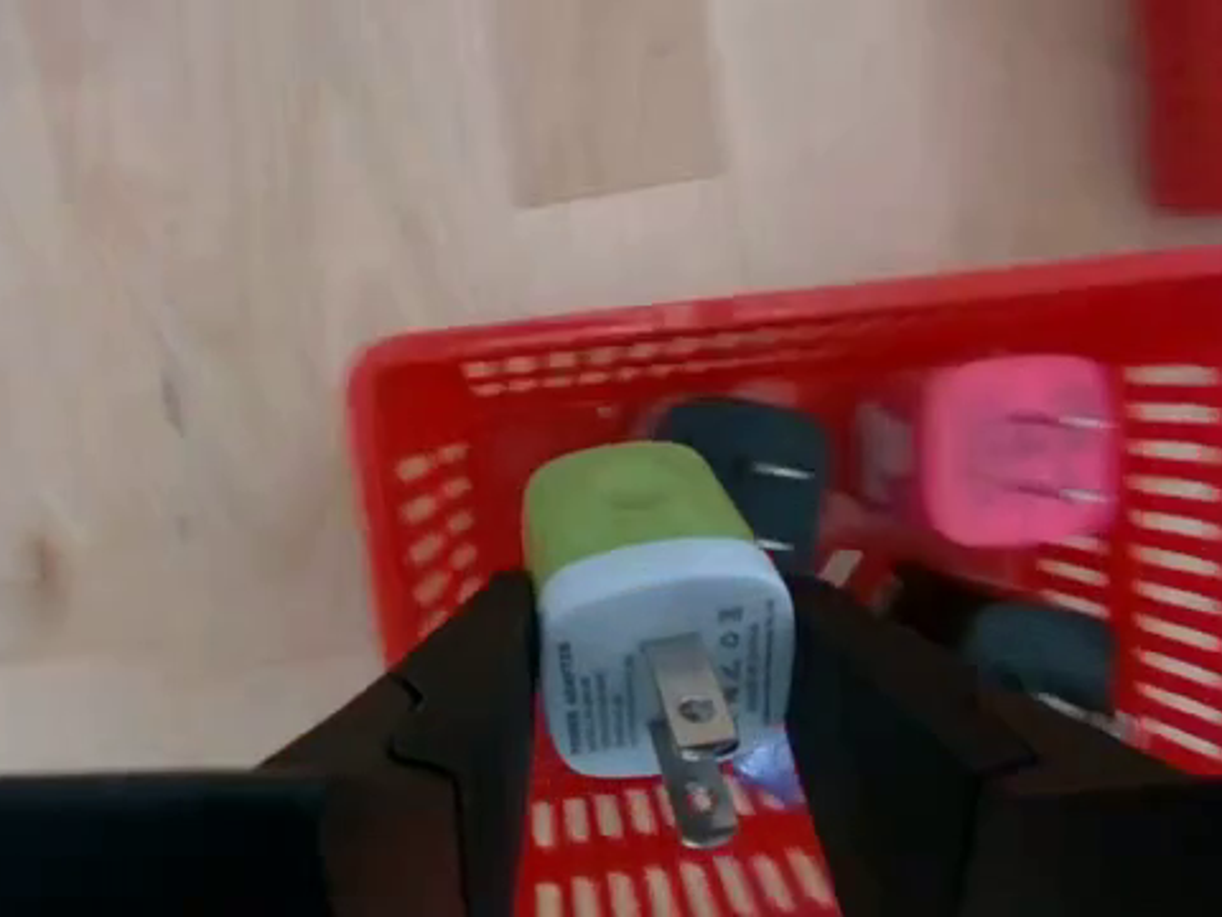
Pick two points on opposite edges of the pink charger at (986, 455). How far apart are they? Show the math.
Actual size ≈ 3.3 cm
Opposite edges: (986, 360), (986, 546)
Apparent size = 546 − 360 = 186 px
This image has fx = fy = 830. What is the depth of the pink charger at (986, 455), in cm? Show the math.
Depth = focal length × actual size / apparent size = 830 × 3.3 / 186 = 14.7 cm
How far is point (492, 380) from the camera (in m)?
0.146
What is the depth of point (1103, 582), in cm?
17.0
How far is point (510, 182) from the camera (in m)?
0.174
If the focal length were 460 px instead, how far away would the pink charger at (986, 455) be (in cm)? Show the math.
Depth = focal length × actual size / apparent size = 460 × 3.3 / 186 = 8.2 cm
